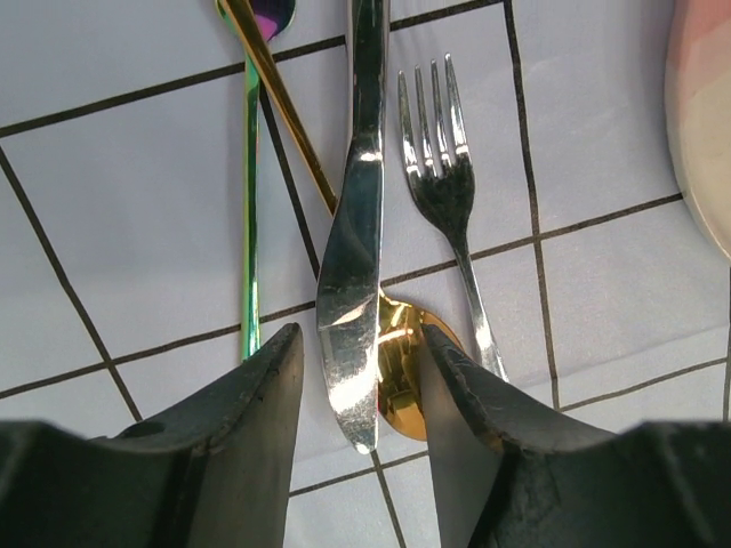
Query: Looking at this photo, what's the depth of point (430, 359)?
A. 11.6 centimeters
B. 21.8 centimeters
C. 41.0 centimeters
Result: A
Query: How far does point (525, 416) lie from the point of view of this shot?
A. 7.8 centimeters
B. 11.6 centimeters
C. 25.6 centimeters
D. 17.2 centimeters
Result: A
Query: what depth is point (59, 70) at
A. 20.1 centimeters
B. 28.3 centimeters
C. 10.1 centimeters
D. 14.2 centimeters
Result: D
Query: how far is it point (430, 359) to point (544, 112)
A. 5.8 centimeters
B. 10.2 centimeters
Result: B
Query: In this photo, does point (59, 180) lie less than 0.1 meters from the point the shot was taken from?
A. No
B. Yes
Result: A
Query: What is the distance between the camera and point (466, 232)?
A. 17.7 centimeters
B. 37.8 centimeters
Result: A
